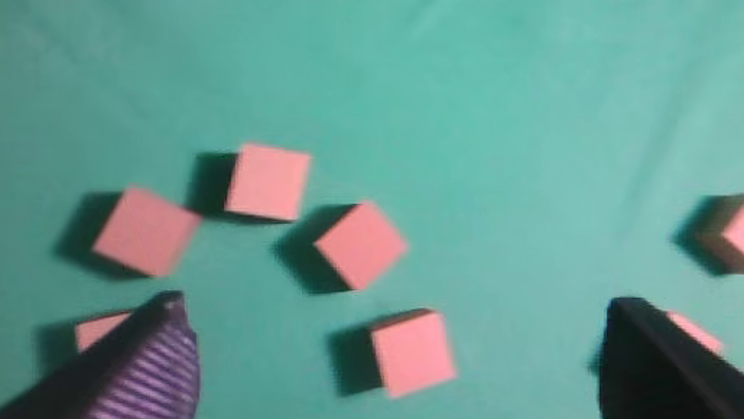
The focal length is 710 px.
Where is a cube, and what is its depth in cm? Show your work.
Position in the image: (411, 340)
Opposite edges: (401, 314), (425, 387)
Span in pixels = √((425 - 401)² + (387 - 314)²) = 77 px
Actual span ≈ 3.2 cm
Distance from the camera = focal length · actual span / span in pixels = 710 · 3.2 / 77 = 29.5 cm
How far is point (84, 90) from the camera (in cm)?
33.9
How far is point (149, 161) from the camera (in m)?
0.34
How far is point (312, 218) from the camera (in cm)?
34.2
